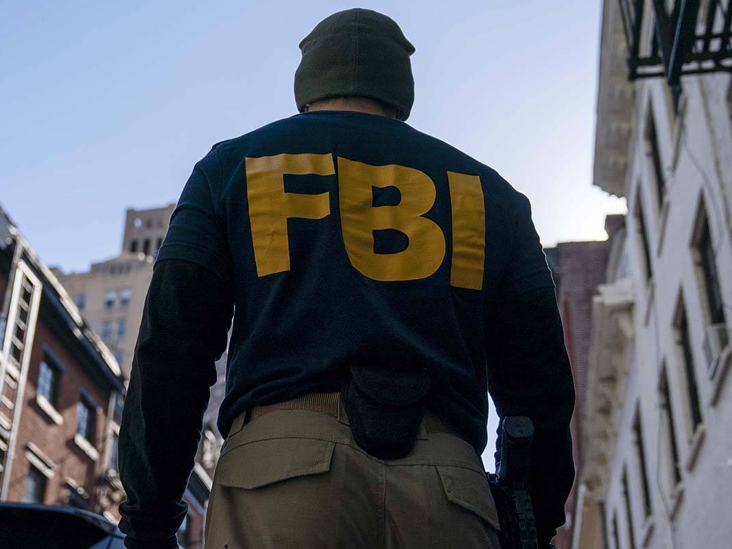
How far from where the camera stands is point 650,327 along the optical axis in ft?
65.6

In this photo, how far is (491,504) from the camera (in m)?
2.87

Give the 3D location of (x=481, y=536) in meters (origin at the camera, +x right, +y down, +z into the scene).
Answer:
(0.29, 0.65, 2.78)

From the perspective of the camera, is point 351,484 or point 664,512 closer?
point 351,484

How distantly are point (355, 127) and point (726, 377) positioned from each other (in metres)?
11.1

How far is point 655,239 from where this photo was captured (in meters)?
19.1

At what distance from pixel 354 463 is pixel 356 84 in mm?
1349

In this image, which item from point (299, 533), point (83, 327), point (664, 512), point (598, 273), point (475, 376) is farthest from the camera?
point (598, 273)

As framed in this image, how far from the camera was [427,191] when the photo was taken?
10.7ft

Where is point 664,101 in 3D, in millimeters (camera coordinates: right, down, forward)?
(4721, -2730, 17863)

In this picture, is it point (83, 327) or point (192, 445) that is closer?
point (192, 445)

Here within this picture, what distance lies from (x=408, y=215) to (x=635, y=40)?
7459mm

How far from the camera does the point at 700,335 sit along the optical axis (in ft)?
50.2

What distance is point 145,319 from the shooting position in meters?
2.97

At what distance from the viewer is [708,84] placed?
14400 millimetres

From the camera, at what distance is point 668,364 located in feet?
58.1

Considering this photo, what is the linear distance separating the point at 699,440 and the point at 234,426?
516 inches

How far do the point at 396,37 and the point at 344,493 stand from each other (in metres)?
1.66

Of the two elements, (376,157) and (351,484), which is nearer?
(351,484)

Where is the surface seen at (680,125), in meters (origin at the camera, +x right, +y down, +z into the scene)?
(4.50, -2.13, 16.14)

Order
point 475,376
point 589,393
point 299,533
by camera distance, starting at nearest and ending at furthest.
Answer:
1. point 299,533
2. point 475,376
3. point 589,393

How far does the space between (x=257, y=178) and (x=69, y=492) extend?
1134 inches

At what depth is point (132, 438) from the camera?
9.62ft
